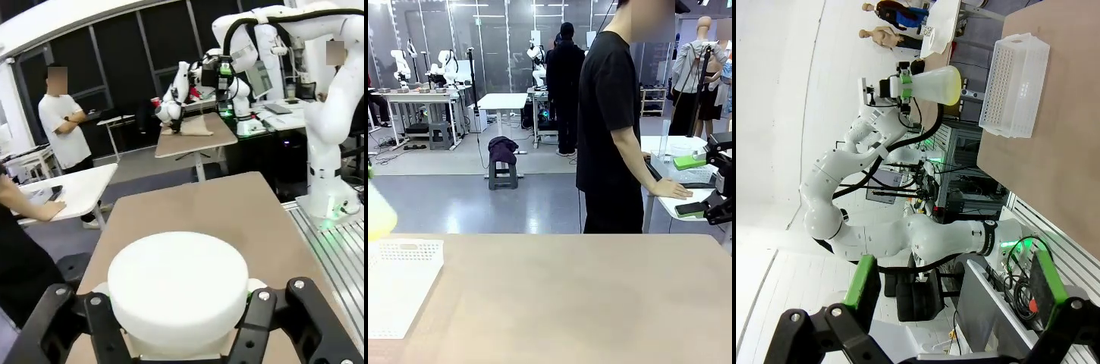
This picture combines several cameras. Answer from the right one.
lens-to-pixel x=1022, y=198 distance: 2.3 ft
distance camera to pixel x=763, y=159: 14.5 ft
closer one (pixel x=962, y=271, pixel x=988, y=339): pixel x=988, y=339
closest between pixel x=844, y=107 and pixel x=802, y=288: pixel x=802, y=288
